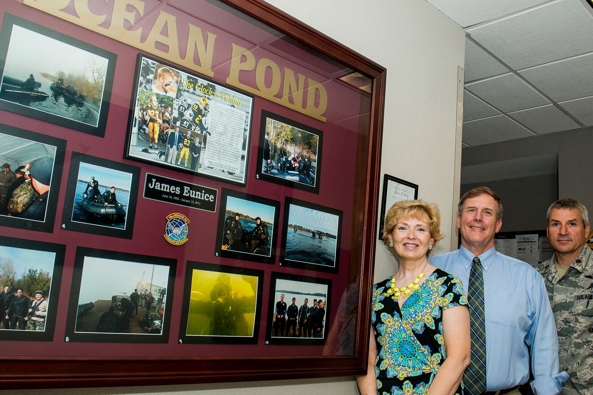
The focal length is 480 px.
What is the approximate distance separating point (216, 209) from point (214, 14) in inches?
23.7

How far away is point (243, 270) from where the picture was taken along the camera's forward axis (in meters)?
1.50

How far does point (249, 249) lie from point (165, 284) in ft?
0.96

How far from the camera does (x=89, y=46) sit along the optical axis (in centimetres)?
125

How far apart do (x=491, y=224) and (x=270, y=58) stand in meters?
1.28

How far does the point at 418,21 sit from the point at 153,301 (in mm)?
1914

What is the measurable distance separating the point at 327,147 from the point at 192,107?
1.81 ft

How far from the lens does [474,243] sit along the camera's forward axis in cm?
220

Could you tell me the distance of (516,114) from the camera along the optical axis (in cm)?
400

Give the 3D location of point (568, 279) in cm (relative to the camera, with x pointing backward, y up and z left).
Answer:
(-264, -46, -151)

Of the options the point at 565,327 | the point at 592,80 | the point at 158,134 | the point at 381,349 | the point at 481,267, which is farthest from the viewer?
the point at 592,80

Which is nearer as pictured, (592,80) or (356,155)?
(356,155)

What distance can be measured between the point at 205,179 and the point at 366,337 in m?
0.86

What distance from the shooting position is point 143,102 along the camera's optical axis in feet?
4.39

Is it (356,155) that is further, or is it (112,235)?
(356,155)

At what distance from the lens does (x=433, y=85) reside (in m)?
2.47

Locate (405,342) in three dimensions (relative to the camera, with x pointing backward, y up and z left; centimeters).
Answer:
(-173, -52, -40)

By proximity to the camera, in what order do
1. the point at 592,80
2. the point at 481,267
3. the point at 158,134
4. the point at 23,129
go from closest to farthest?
the point at 23,129, the point at 158,134, the point at 481,267, the point at 592,80

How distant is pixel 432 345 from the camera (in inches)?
66.6

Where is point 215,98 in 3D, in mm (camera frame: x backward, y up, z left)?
(-1484, 302, 247)

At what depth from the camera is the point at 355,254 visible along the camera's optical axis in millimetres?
1814

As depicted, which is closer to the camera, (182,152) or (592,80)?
(182,152)

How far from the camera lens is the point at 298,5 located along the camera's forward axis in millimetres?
1851
